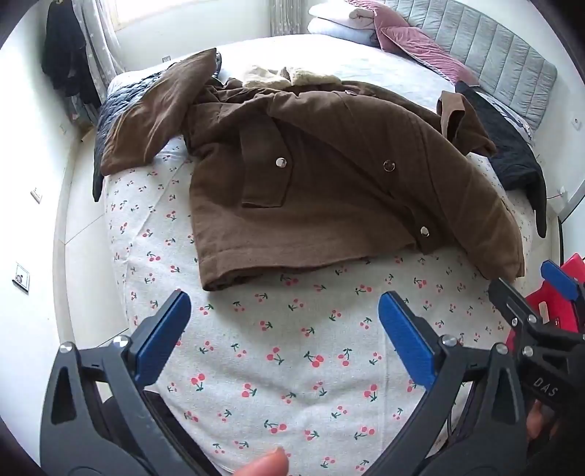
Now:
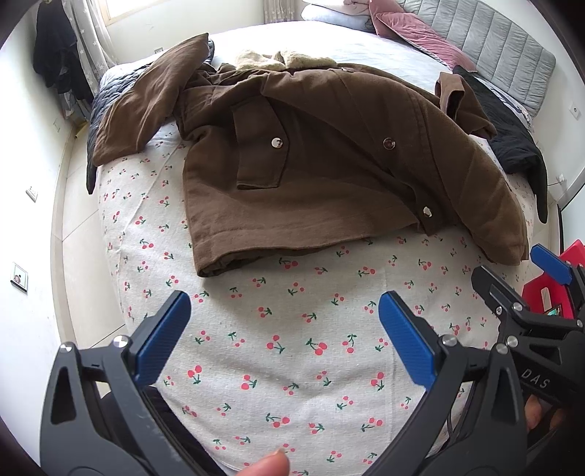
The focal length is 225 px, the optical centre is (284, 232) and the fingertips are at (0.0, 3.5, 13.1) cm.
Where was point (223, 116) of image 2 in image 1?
[230, 133]
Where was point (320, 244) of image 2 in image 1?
[321, 263]
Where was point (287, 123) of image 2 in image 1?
[291, 143]
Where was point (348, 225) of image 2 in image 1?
[348, 245]
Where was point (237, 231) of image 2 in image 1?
[242, 249]
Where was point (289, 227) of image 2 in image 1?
[292, 246]
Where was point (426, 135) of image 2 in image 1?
[425, 158]
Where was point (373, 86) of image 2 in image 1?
[375, 110]
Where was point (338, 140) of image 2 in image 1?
[340, 161]
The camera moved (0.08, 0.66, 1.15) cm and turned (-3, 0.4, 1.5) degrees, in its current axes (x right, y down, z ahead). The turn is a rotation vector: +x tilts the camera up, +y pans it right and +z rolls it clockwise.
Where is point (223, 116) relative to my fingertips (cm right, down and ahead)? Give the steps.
In image 1: (230, 133)
Lens distortion: too large to triangulate
Depth by eye: about 26.2 cm
Right of the camera: about -8.1 cm
Down from the camera: about -15.4 cm
From the fingertips = (right, down, depth) - fingertips = (-8.1, -15.4, 26.2) - (0.0, 3.5, 13.1) = (-8.1, -18.9, 13.1) cm
Would closing now pinch that exact spot? no
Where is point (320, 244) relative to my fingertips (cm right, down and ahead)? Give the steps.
In image 1: (321, 263)
Lens distortion: small
Without the rotation = (321, 263) rotated by (3, -0.4, -1.5) degrees = (320, 250)
Disparity in y = 250 - 244 = 6 px, too small to triangulate
Depth by eye: about 19.9 cm
Right of the camera = (x - centre x) * depth / focal length = (320 - 284) * 19.9 / 225 = 3.2 cm
Down from the camera = (y - centre y) * depth / focal length = (244 - 232) * 19.9 / 225 = 1.1 cm
From the fingertips = (right, down, depth) - fingertips = (3.2, 1.1, 19.9) - (0.0, 3.5, 13.1) = (3.2, -2.4, 6.8) cm
Would closing now pinch that exact spot? no
